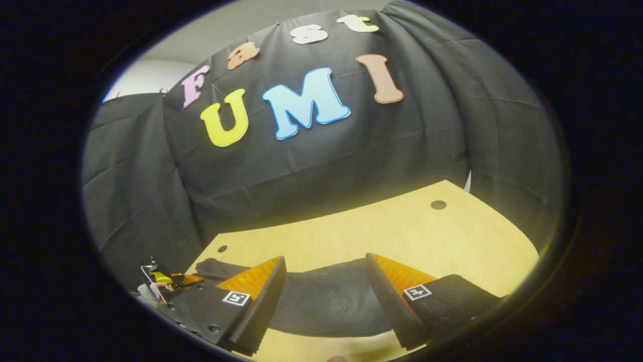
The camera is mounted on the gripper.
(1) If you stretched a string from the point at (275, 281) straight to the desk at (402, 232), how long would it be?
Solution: ~418 millimetres.
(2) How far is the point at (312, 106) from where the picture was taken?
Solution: ~604 millimetres.
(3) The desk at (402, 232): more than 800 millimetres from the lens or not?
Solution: No.
